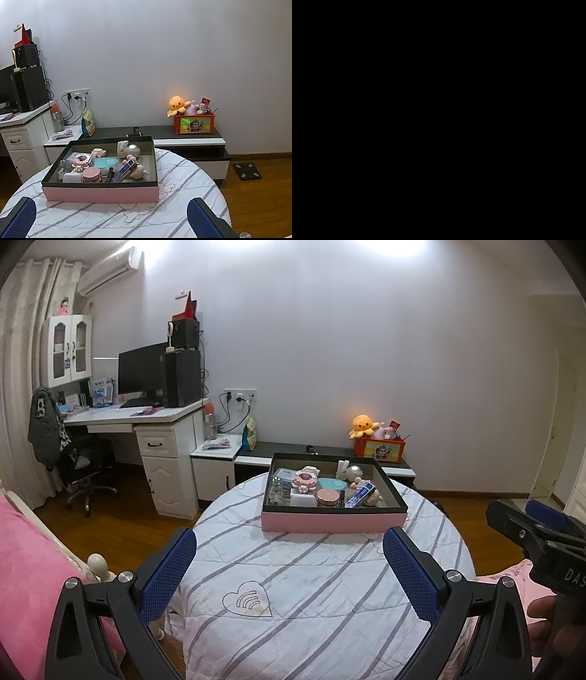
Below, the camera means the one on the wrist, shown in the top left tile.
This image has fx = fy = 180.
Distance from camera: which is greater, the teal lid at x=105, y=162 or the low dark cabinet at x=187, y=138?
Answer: The low dark cabinet.
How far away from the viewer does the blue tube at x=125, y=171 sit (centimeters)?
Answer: 42.2 centimeters.
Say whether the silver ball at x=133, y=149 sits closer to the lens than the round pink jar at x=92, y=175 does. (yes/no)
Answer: No.
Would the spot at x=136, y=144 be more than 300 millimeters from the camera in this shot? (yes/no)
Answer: Yes.
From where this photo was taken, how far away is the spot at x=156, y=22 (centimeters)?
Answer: 136.2 centimeters.
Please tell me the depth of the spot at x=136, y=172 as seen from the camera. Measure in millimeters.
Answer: 430 millimeters.
